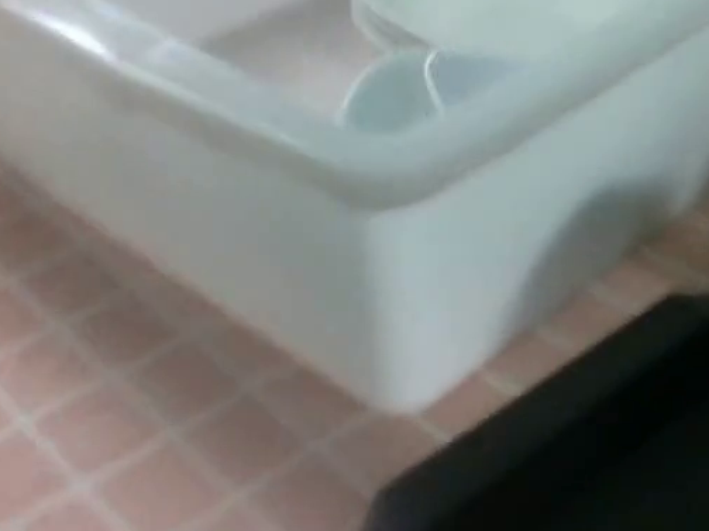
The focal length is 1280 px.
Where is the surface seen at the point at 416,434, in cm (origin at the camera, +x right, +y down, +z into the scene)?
(2.6, 7.1, 54.3)

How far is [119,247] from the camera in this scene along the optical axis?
0.670 m

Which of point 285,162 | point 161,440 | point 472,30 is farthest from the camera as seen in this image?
point 472,30

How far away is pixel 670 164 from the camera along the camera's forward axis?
0.617 m

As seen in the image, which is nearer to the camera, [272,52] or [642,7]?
[642,7]

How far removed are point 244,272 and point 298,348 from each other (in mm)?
41

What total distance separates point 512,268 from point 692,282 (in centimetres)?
11.4

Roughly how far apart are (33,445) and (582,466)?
0.226m

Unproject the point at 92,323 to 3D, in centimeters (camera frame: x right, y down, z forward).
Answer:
(-11.9, 2.6, 62.0)

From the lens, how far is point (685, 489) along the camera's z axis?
1.642 ft

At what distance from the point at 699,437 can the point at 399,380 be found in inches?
5.05

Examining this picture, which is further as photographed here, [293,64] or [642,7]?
[293,64]

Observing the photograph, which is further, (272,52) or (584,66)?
(272,52)

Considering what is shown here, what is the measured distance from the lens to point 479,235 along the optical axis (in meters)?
0.520

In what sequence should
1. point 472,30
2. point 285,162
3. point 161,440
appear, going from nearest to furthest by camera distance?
point 285,162 < point 161,440 < point 472,30

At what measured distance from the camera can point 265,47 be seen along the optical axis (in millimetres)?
846

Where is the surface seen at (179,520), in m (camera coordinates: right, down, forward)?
(-0.066, 0.099, 0.515)

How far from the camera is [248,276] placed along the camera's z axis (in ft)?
1.899

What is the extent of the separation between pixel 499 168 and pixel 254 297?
0.457 feet

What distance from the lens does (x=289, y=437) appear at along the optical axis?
0.548m

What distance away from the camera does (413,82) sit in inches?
26.85

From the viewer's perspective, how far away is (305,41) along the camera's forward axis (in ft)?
2.790

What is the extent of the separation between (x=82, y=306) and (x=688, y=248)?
296 millimetres
